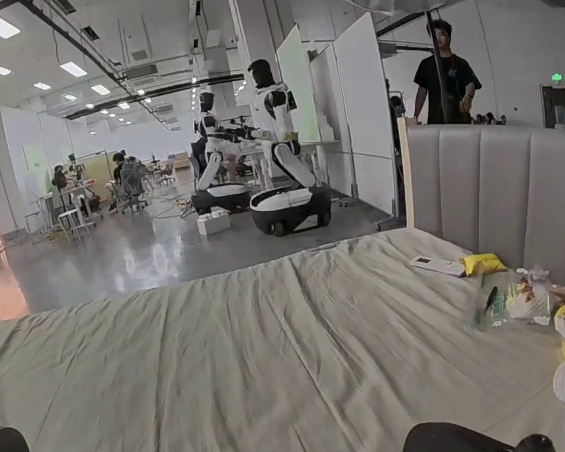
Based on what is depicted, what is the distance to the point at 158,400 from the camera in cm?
46.3

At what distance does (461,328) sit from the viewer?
0.563m

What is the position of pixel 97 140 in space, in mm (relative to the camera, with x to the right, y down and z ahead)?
(-3806, -1953, 6130)

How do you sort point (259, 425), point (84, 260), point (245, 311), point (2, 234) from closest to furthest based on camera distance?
point (259, 425)
point (245, 311)
point (84, 260)
point (2, 234)

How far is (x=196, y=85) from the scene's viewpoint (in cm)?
647.3

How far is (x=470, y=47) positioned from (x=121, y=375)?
25.308 feet

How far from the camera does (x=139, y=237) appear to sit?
3848 mm

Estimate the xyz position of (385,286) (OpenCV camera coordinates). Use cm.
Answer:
(25.2, 13.8, 76.9)

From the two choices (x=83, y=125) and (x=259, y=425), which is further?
(x=83, y=125)

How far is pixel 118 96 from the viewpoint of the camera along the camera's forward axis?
20.860 ft

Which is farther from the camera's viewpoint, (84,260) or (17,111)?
(17,111)

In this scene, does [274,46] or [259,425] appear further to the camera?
[274,46]

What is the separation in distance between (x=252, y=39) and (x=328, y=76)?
264.5 centimetres

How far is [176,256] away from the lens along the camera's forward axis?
290.1 cm

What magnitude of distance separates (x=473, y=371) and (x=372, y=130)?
274.0 centimetres

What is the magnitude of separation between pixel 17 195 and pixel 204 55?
5009mm

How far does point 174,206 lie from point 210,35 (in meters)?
4.056

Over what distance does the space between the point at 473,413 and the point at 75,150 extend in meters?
7.537

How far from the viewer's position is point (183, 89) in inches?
255.22

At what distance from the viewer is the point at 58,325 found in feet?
2.431

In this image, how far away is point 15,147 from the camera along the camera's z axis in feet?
17.033

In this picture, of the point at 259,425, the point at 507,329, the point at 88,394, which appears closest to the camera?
the point at 259,425

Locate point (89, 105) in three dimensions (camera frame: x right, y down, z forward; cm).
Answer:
(-409.6, -282.7, 618.6)
